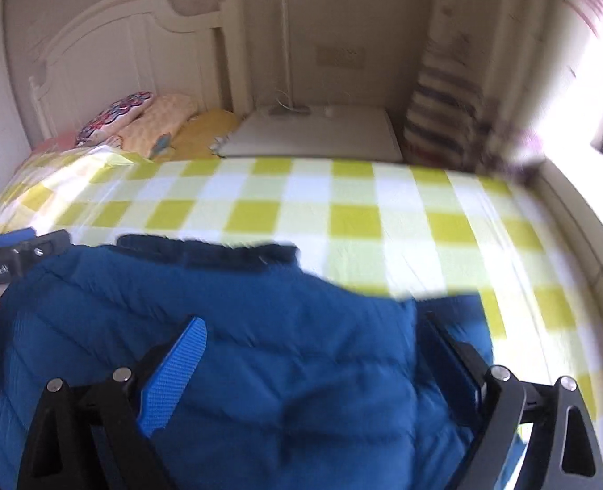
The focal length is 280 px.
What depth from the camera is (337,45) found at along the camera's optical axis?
0.794 meters

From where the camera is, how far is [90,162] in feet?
1.386

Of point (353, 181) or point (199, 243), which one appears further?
point (353, 181)

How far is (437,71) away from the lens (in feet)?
1.859

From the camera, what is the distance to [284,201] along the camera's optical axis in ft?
1.097

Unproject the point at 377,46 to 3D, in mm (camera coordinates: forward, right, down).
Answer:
(770, 266, -713)

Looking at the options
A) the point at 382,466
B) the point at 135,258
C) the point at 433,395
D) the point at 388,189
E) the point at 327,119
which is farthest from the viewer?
the point at 327,119

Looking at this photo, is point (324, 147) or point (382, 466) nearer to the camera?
point (382, 466)

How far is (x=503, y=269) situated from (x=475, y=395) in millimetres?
257

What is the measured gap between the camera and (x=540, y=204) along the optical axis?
0.327 m

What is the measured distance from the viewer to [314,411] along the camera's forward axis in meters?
0.142

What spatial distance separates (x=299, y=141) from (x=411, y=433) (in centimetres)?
74.6

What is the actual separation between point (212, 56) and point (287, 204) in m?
0.913

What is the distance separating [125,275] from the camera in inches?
7.81

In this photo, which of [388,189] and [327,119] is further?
[327,119]

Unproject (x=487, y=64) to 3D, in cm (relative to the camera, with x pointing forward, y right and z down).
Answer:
(38.3, 38.7, -38.0)

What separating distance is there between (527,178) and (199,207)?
0.542 metres

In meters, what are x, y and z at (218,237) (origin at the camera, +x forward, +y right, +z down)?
(0.295, -0.092, -0.008)

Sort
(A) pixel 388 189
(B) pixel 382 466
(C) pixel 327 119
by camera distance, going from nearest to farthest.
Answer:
(B) pixel 382 466 → (A) pixel 388 189 → (C) pixel 327 119

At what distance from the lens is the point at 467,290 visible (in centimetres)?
23.3

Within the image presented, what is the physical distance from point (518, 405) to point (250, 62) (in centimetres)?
114.0

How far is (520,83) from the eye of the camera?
239mm

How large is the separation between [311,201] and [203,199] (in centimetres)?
14.1
